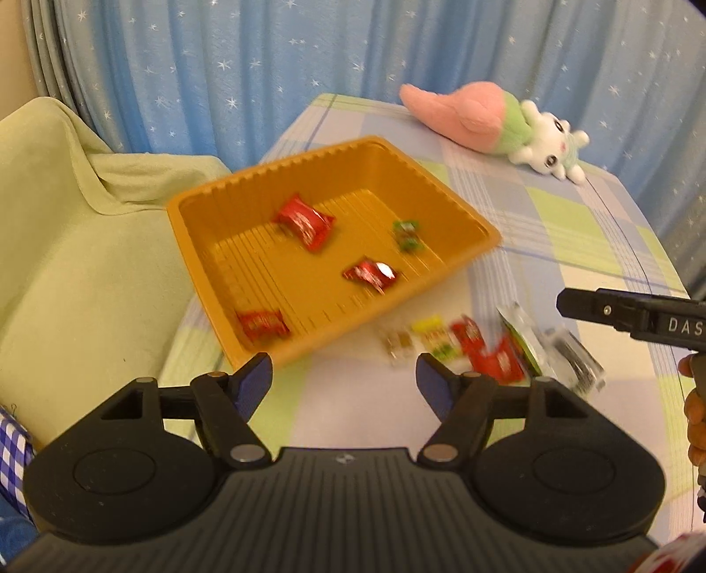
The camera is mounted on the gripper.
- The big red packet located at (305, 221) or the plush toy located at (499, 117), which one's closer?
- The big red packet.
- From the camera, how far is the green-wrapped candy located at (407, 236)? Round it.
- 36 cm.
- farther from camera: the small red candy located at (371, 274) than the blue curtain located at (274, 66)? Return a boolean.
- False
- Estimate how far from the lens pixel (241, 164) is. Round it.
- 89 cm.
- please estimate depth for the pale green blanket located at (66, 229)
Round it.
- 77 cm.
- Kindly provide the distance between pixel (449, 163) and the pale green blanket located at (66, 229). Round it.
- 110 cm.
